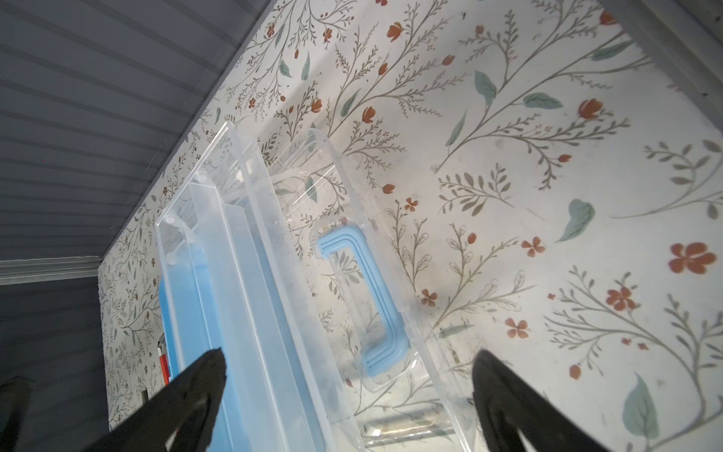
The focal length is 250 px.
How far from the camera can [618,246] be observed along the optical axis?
5.93 inches

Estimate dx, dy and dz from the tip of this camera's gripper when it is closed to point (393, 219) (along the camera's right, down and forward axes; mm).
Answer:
(43, -52, 139)

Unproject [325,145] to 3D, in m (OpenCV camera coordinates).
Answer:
(-0.025, -0.078, 0.283)

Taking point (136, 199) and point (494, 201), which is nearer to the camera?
point (494, 201)

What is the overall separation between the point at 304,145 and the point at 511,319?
0.255 meters

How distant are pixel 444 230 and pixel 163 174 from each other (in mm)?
569

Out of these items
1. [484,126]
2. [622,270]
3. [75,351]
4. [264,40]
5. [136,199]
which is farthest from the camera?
[75,351]

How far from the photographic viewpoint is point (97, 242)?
0.745m

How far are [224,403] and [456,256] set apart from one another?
0.231m

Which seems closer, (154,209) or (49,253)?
(154,209)

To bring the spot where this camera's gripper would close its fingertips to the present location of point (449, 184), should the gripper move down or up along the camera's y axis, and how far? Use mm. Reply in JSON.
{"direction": "up", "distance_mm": 78}

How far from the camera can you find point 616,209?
152mm

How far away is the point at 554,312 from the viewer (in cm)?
16.6

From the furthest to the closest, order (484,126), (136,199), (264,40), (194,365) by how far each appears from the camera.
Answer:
1. (136,199)
2. (264,40)
3. (484,126)
4. (194,365)

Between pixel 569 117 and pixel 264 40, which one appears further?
pixel 264 40

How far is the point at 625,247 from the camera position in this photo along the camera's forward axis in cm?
14.9

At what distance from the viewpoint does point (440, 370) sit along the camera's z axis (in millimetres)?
201

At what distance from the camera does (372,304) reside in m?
0.242

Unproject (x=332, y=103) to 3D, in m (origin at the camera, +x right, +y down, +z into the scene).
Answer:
(-0.017, -0.121, 0.280)

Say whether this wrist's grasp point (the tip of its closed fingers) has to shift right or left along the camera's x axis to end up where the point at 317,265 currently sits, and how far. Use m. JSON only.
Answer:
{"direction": "left", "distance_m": 0.034}

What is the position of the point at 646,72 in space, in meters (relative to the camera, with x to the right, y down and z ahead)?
(0.174, -0.080, 0.147)

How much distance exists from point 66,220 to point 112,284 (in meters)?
0.183

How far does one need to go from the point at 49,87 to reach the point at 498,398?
2.003ft

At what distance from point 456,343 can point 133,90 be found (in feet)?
1.871

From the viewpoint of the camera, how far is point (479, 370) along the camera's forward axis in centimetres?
8.9

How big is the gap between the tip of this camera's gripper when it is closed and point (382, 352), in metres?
0.151

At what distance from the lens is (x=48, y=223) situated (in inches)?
23.84
